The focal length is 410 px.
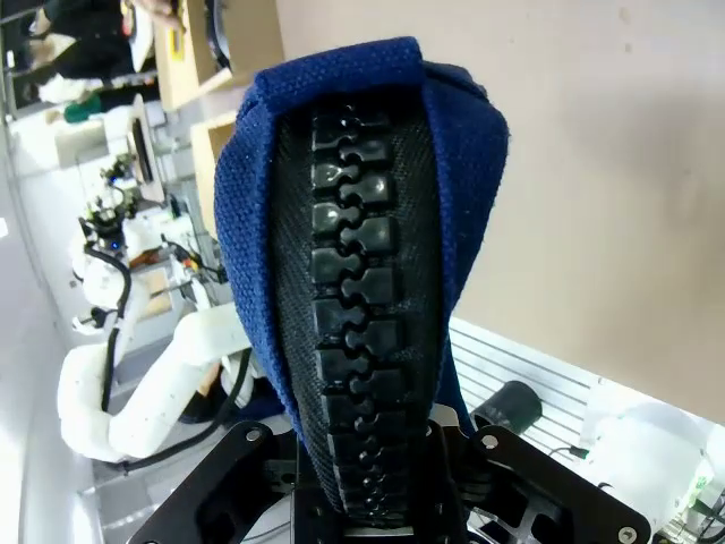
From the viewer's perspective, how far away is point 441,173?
6.2 centimetres

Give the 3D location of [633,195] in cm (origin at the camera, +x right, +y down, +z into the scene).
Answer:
(18.9, -5.9, 24.0)

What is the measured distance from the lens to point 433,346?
0.067 m

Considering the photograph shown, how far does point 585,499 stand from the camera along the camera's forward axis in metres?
0.076

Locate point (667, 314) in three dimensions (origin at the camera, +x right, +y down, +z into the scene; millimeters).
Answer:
(223, 25, 243)

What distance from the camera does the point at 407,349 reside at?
2.56 inches

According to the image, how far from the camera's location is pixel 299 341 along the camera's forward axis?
0.218ft

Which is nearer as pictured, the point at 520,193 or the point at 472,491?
the point at 472,491

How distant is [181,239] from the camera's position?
7.413ft

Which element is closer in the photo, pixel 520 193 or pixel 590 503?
pixel 590 503

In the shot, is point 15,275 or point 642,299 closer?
point 642,299

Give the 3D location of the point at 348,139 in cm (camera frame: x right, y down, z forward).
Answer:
(-0.2, -2.2, 6.3)

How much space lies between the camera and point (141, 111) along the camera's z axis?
1.843 meters

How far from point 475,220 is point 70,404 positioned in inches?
38.11

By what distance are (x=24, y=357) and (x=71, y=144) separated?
2827 millimetres

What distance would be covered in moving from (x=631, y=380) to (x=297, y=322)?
1.079ft

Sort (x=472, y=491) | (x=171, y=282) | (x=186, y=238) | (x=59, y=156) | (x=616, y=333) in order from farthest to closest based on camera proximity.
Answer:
1. (x=59, y=156)
2. (x=171, y=282)
3. (x=186, y=238)
4. (x=616, y=333)
5. (x=472, y=491)

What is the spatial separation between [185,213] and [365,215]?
2.498 metres

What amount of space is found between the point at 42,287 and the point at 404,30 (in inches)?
219.56

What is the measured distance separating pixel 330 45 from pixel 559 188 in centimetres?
33.5

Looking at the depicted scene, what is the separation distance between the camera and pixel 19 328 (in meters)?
2.942

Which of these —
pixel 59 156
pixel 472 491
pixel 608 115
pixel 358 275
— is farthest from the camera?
pixel 59 156

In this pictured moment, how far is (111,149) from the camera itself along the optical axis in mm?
4444
